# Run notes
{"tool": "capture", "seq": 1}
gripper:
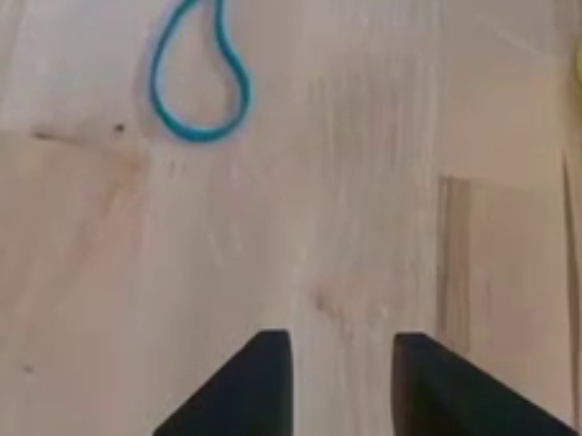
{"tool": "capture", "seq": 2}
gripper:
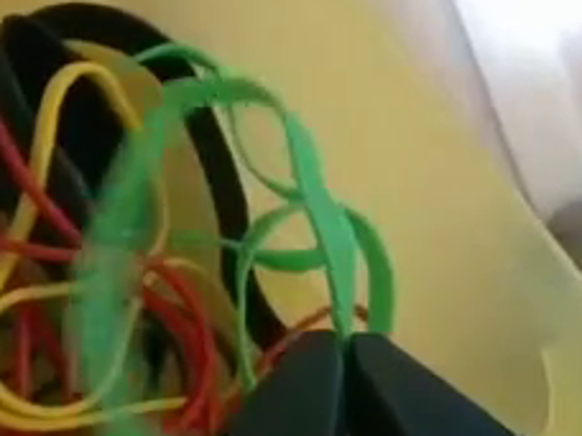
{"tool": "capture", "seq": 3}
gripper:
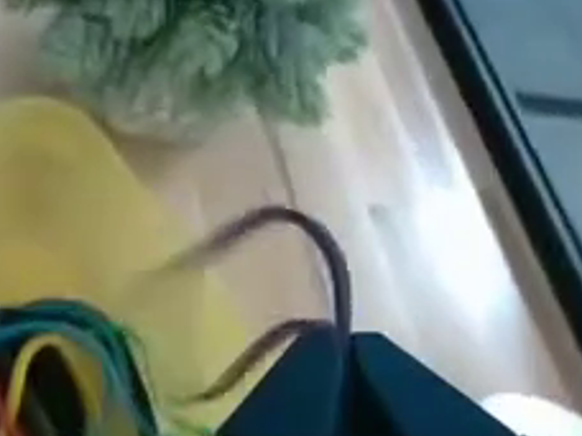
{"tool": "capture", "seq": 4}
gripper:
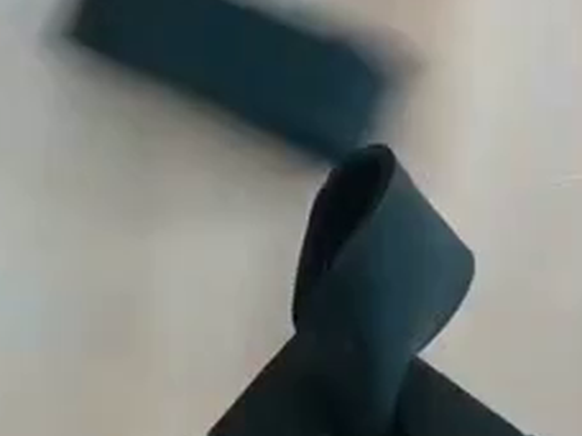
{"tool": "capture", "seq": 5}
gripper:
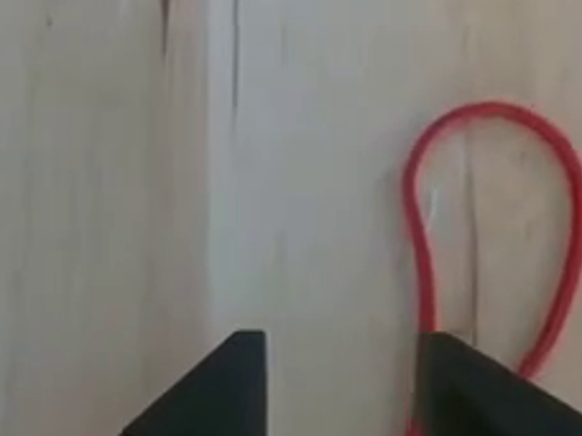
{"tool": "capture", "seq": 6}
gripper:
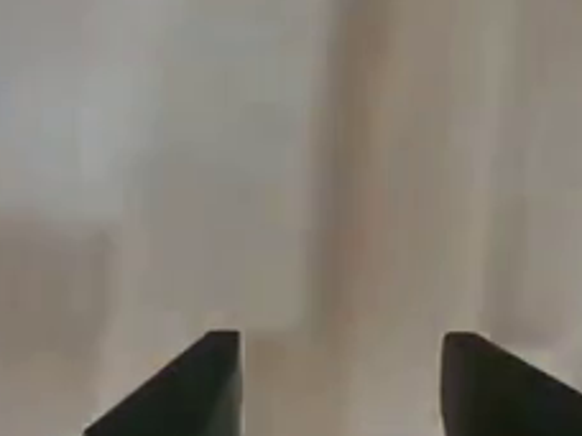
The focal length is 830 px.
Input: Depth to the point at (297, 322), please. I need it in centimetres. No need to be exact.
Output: 19 centimetres from the camera.
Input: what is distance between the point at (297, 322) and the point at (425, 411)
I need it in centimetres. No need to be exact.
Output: Around 4 centimetres.
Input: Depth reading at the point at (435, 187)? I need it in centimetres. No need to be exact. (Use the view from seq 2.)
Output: It's roughly 18 centimetres from the lens.
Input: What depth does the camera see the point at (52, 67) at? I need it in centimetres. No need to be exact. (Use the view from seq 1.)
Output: I'd estimate 24 centimetres.
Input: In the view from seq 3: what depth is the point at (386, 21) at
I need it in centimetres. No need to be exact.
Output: 50 centimetres from the camera.
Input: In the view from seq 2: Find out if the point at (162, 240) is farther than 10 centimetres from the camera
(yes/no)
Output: Yes.
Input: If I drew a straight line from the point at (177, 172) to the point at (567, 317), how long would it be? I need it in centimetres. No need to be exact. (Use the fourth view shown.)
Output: Roughly 7 centimetres in a straight line.
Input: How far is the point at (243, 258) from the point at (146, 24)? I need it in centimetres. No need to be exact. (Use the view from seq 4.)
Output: Somewhere around 4 centimetres.
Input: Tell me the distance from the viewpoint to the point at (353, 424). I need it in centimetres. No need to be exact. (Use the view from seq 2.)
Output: About 10 centimetres from the camera.
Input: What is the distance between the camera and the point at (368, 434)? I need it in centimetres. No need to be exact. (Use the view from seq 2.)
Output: Estimated at 9 centimetres.
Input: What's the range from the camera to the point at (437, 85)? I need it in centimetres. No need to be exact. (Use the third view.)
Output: It's about 49 centimetres away.
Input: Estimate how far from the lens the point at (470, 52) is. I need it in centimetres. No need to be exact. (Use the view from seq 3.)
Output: The camera is 50 centimetres from the point at (470, 52).
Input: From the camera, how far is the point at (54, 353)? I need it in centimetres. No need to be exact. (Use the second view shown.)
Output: 15 centimetres or so.
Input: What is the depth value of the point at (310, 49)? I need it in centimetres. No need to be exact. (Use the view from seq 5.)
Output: Looks like 15 centimetres.
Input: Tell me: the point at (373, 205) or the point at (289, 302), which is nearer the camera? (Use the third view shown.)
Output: The point at (289, 302) is closest.
